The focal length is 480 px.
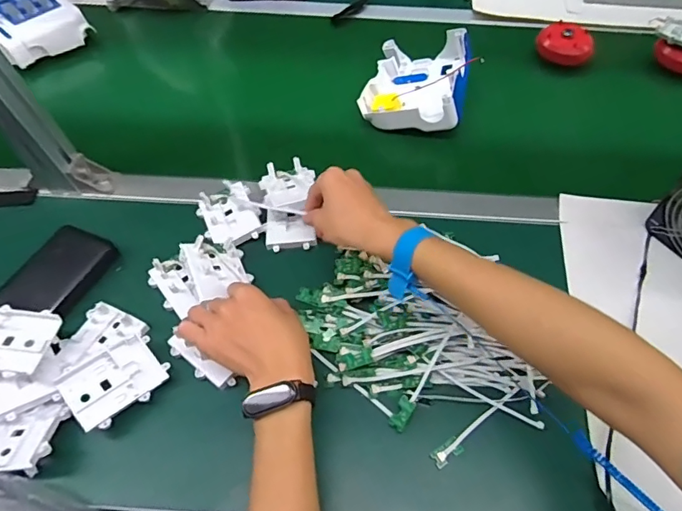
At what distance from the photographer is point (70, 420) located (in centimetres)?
50.6

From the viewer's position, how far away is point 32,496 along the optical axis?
1.527 feet

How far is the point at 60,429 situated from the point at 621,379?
19.68 inches

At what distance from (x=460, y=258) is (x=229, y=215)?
0.328 m

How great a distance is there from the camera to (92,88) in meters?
1.006

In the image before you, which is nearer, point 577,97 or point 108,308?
point 108,308

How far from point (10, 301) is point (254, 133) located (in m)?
0.740

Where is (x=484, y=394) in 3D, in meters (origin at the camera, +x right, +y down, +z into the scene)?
(0.147, 0.141, 0.476)

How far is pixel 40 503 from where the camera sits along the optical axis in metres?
0.465

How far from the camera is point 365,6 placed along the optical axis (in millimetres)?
874

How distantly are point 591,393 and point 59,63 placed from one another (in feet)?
2.996

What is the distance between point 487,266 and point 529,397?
0.569 feet

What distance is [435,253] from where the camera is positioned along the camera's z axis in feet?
1.323

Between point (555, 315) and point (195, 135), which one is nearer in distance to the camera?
point (555, 315)

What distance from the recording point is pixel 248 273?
0.581 meters

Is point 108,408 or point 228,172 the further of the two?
point 228,172

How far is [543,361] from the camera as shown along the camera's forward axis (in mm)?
362

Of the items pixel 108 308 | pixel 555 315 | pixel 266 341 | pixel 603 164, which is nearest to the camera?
pixel 555 315

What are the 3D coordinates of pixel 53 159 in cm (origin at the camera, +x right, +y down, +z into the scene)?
(-33.8, -11.6, 62.8)

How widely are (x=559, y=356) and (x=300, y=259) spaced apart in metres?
0.327

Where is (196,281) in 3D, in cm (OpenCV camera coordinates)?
(-15.1, 2.7, 54.7)

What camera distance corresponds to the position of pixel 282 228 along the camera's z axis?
610mm

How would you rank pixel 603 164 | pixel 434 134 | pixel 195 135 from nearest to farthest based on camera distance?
pixel 434 134 → pixel 603 164 → pixel 195 135
